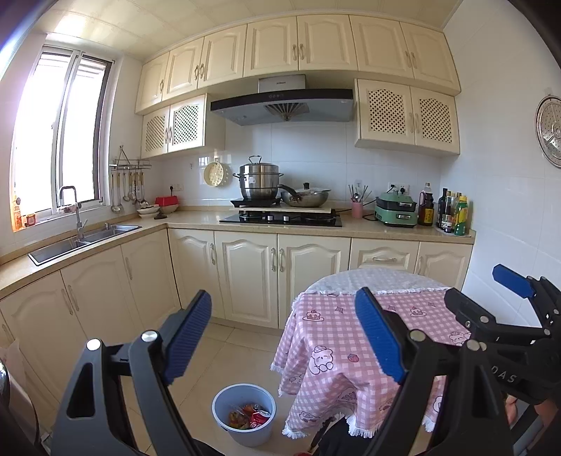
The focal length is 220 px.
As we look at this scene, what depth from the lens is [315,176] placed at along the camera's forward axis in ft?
5.298

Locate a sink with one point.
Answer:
(81, 241)

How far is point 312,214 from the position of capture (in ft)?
4.645

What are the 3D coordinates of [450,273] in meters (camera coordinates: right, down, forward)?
(1.026, 0.238, 1.009)

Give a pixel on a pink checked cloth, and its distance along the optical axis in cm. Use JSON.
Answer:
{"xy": [346, 336], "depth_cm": 44.4}

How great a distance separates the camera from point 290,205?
135.0cm

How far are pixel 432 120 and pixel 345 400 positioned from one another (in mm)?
1586

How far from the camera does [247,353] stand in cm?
122.4

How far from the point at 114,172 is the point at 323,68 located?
1.752 meters

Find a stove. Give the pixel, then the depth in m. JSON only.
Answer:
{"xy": [280, 218], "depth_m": 1.317}

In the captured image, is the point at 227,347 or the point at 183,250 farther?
the point at 183,250

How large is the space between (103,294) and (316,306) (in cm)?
108.8

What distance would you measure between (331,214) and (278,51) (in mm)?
1188

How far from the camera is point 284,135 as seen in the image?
5.257 feet

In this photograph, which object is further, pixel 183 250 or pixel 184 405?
pixel 183 250

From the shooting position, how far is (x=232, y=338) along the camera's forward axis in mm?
1362

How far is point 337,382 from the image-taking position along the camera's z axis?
0.361m

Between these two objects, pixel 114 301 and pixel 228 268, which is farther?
pixel 228 268

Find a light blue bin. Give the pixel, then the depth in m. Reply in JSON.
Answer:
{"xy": [244, 414], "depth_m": 0.674}

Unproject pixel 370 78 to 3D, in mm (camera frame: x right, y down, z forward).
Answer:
(570, -1016, 1045)

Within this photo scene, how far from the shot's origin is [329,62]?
1.001m
